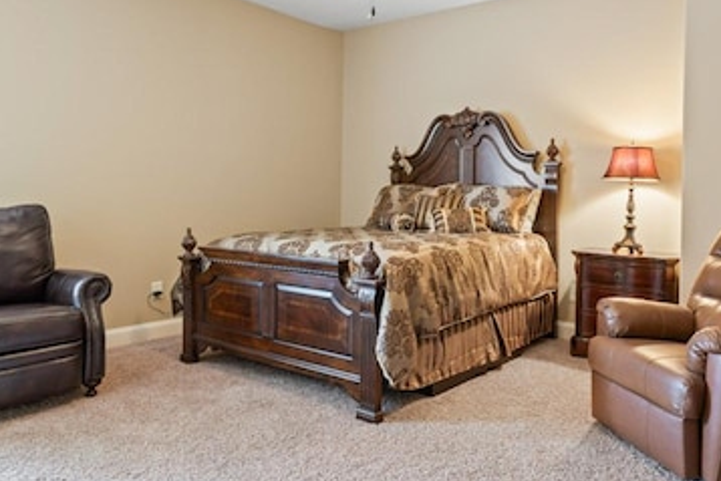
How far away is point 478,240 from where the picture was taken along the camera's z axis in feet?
12.9

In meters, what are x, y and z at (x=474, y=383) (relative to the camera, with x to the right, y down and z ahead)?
(0.69, 0.85, 3.64)

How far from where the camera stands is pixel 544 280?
14.7ft

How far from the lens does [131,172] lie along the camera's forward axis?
4534mm

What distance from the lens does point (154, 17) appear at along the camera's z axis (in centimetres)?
456

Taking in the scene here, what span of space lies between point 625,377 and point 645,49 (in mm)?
2715

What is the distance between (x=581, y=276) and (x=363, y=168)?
2.59m

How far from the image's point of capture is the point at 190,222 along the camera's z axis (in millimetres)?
4937

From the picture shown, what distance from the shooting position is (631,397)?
255 cm

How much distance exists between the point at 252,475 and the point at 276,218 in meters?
3.33

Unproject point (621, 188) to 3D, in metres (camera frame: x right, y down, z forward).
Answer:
(1.96, -0.39, 4.41)

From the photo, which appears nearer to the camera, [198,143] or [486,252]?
[486,252]

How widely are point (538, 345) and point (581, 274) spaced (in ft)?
2.17

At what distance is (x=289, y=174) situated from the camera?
18.6 ft

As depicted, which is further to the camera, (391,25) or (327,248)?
(391,25)

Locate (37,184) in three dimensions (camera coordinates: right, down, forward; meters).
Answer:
(-2.07, -0.38, 4.07)

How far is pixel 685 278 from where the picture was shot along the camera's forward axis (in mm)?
3518

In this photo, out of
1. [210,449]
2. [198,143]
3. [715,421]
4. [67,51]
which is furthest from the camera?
[198,143]

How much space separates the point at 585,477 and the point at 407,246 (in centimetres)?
157

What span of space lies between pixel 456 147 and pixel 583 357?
205 centimetres

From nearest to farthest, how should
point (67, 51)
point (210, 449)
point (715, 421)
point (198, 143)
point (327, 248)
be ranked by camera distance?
point (715, 421), point (210, 449), point (327, 248), point (67, 51), point (198, 143)

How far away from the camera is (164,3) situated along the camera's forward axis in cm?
460

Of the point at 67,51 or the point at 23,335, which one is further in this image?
the point at 67,51
